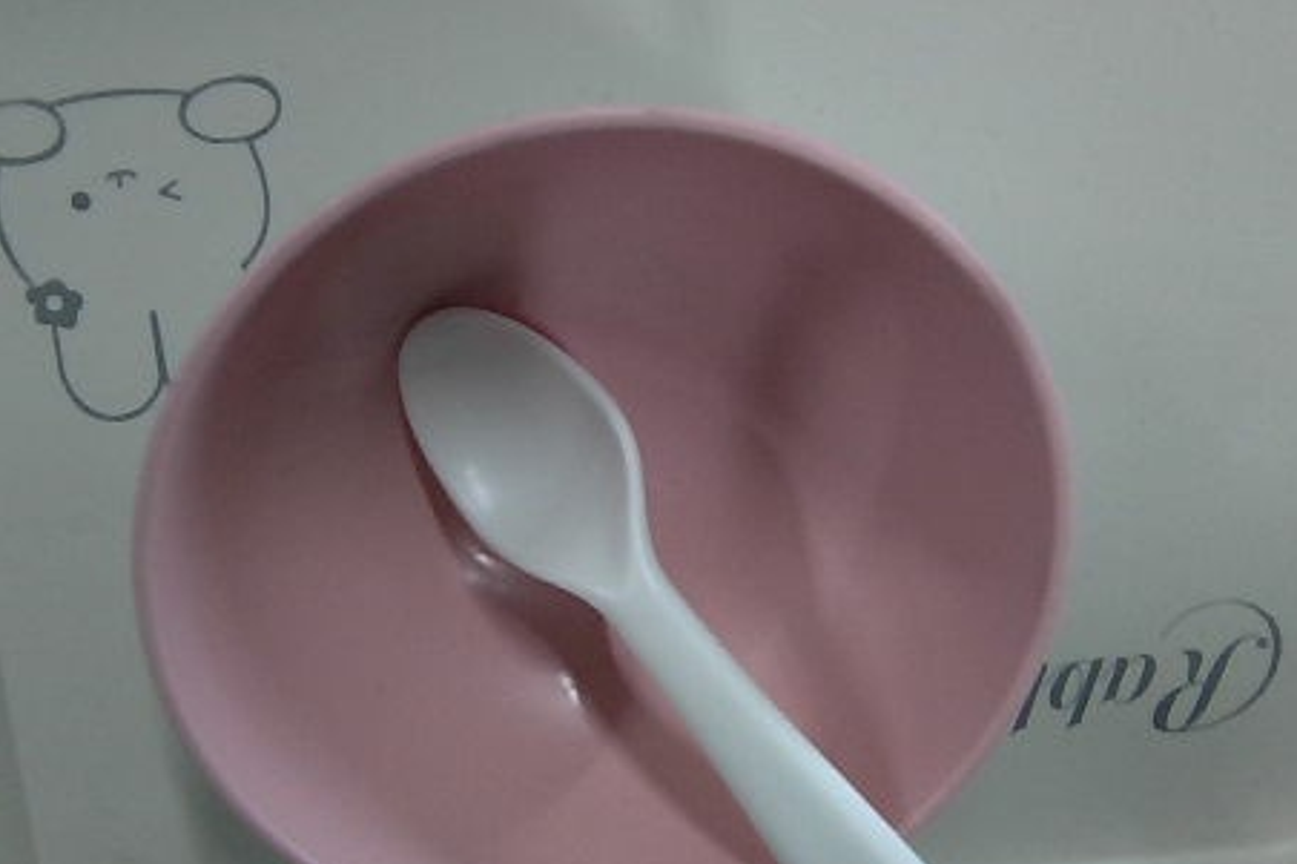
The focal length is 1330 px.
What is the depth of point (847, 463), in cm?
23.4
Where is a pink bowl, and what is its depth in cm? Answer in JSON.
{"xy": [417, 719], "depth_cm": 22.7}
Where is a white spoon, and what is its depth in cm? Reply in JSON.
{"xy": [526, 446], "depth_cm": 23.8}
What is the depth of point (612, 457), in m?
0.240
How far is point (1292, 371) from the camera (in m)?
0.260
